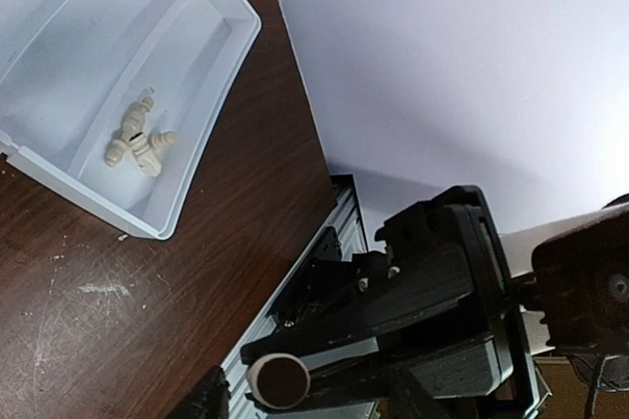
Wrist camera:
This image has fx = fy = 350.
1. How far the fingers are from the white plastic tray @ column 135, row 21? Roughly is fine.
31 cm
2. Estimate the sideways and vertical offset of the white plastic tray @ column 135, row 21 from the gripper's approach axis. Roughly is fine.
left by 16 cm, then up by 13 cm
